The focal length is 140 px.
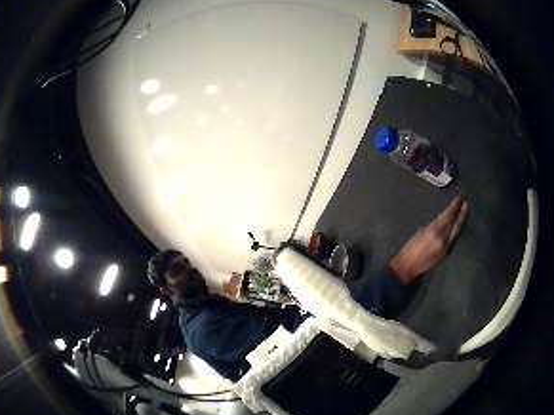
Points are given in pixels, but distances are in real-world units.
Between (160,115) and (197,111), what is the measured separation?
313 mm

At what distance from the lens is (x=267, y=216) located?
3.918 ft

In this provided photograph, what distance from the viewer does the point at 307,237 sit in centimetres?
131.6

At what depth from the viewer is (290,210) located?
1094mm

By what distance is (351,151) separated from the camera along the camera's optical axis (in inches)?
26.47

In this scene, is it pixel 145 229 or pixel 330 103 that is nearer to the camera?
pixel 330 103

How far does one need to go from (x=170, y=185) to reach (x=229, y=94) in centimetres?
102.7

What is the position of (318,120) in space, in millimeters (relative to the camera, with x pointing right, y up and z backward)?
(198, 404, -601)

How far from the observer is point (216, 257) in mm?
2297

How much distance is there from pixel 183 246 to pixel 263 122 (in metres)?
2.574

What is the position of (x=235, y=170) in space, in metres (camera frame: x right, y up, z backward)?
(-0.274, 0.243, -0.911)

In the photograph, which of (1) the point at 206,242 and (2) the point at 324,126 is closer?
(2) the point at 324,126

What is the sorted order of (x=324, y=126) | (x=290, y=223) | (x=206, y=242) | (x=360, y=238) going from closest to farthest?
1. (x=360, y=238)
2. (x=324, y=126)
3. (x=290, y=223)
4. (x=206, y=242)

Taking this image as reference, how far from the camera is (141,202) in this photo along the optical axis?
5.053 feet

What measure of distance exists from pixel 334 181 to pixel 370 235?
0.463 meters

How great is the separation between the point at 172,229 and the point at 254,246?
1.438 metres

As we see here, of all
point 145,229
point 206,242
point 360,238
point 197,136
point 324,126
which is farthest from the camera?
point 145,229

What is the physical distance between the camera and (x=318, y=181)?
0.857 metres

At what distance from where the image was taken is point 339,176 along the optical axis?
0.795 metres

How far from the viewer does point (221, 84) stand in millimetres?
525

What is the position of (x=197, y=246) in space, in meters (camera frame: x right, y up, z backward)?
(-1.281, -0.632, -2.099)

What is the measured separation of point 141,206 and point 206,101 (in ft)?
6.577

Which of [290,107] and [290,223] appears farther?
[290,223]
